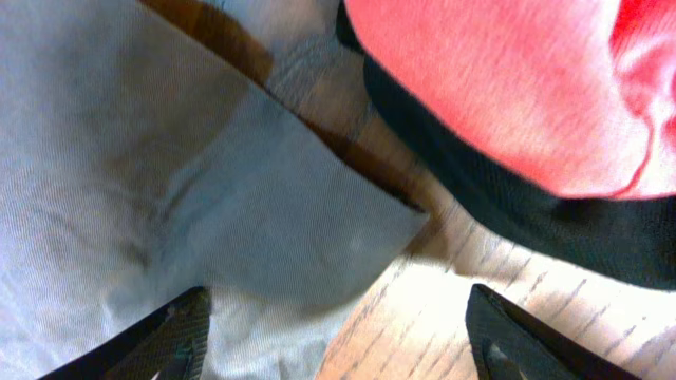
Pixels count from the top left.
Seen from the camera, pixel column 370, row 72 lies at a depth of 7.4 centimetres.
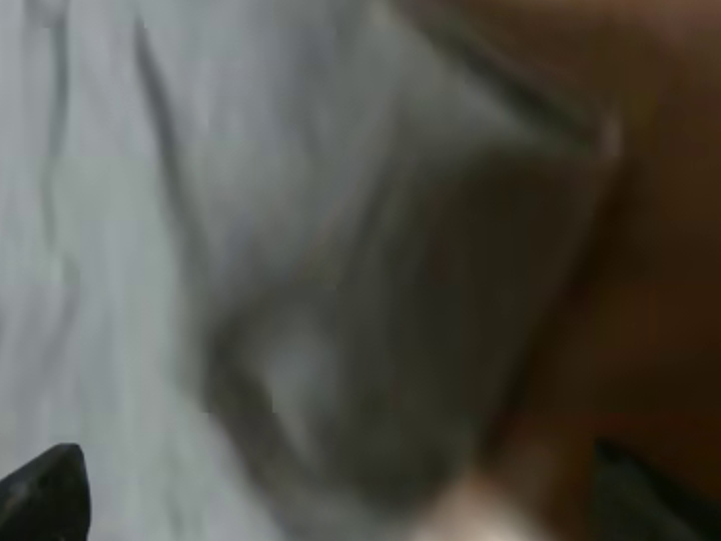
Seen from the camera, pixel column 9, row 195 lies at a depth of 16.7 centimetres.
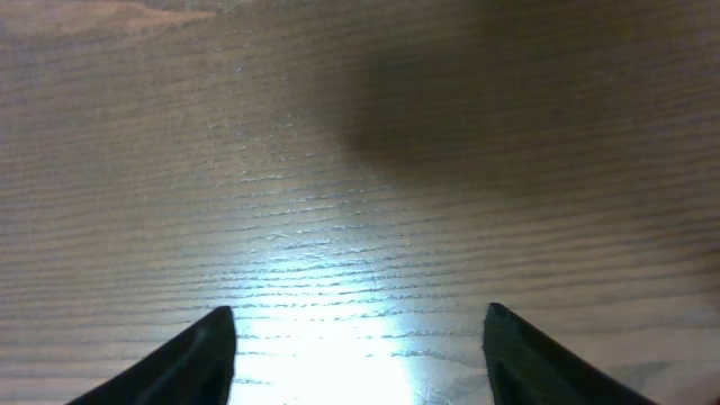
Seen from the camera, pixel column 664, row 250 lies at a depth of 16.3 centimetres.
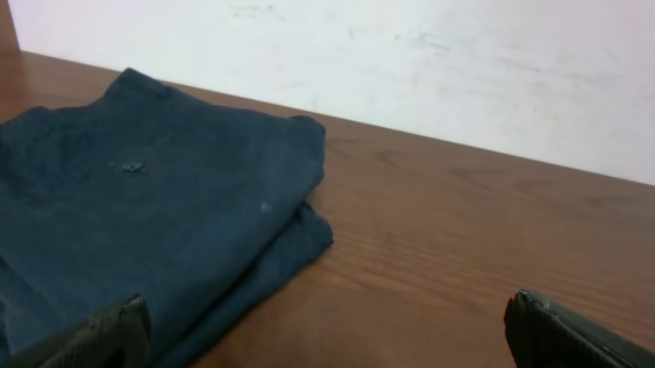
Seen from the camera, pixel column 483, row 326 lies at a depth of 31.3 centimetres.
